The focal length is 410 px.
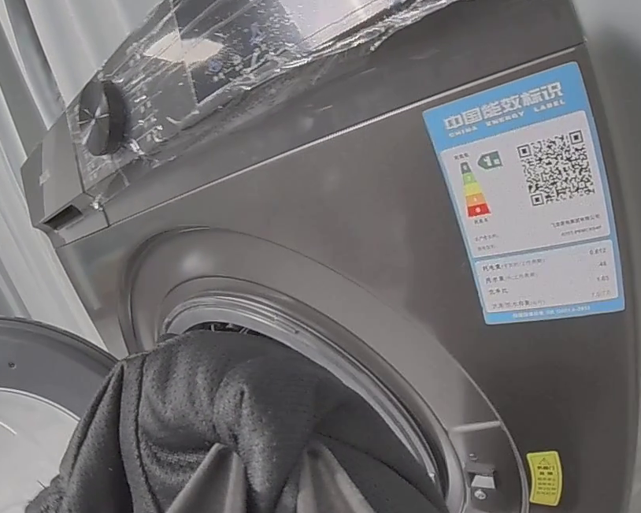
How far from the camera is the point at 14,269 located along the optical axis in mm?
1812

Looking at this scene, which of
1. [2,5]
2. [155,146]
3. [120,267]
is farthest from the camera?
[2,5]

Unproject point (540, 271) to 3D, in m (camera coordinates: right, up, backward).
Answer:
(0.103, -0.008, -0.183)

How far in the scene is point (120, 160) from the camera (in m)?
0.293

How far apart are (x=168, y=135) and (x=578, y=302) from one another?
0.831ft

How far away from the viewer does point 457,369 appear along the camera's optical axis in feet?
0.779

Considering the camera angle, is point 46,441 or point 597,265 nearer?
point 597,265

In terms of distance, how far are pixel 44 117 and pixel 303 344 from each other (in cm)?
139.1

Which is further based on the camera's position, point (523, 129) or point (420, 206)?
point (420, 206)

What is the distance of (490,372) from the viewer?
0.223 m

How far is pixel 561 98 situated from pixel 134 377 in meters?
0.179

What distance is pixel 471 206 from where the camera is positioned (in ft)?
0.610

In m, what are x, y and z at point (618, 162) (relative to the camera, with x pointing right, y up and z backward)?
(0.125, 0.036, -0.150)

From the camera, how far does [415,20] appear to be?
148 millimetres

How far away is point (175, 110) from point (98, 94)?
0.086 m

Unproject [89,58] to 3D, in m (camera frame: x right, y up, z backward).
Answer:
(-0.691, 0.599, -1.029)

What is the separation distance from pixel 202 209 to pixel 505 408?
0.770 ft

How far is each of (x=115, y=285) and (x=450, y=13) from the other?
0.416 meters

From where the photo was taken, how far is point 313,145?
0.211 meters

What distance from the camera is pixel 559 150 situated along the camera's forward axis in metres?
0.156

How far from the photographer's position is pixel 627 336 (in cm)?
17.4

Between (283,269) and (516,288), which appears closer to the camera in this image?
(516,288)

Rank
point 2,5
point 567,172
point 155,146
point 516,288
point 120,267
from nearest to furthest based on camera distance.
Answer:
1. point 567,172
2. point 516,288
3. point 155,146
4. point 120,267
5. point 2,5
